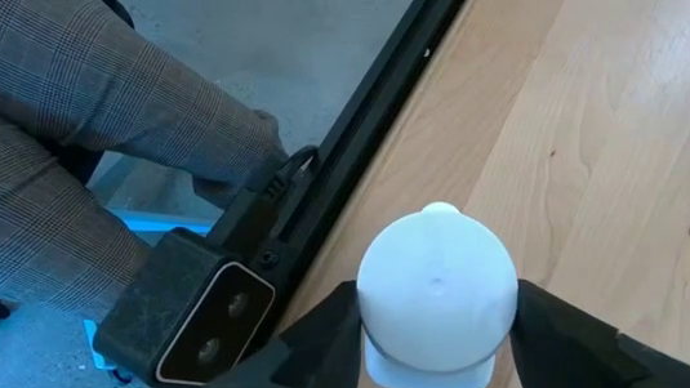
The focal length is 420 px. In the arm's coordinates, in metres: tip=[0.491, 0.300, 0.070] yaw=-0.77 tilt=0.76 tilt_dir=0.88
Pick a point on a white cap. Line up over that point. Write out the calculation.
White cap: pixel (439, 299)
Where the gripper would land: (441, 303)
Offset right in the picture ≈ 0.000 m
Offset up in the picture ≈ -0.001 m
Picture right, in the arm's axes = (cos(yaw), sin(yaw)) = (cos(-0.77), sin(-0.77)) = (0.718, -0.696)
Picture up, in the arm's axes = (-sin(yaw), cos(yaw)) = (0.696, 0.718)
Move = offset right * picture right + offset up * picture up = 0.000 * (0.718, -0.696) + (-0.001) * (0.696, 0.718) = (-0.001, -0.001) m
Target = tip + move = (0.491, 0.300) + (-0.001, -0.001) = (0.490, 0.299) m
Length of the move = sqrt((-0.001)^2 + (-0.001)^2) = 0.001 m
Lined up already (within 0.02 m)? 0.001 < 0.02, so yes
